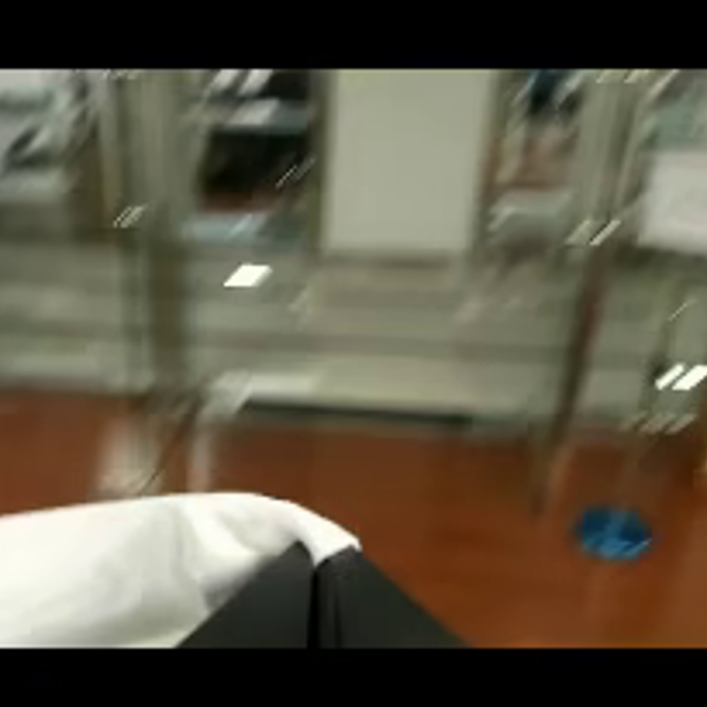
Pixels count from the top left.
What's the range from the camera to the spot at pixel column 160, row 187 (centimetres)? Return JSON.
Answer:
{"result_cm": 249}
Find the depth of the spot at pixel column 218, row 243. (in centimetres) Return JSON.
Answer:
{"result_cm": 257}
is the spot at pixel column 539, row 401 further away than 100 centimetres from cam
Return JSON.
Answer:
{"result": true}
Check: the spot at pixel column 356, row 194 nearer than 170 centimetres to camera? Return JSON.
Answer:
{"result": false}
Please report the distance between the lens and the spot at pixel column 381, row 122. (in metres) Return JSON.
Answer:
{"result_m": 2.31}
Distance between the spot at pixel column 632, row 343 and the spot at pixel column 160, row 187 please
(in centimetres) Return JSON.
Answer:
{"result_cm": 158}
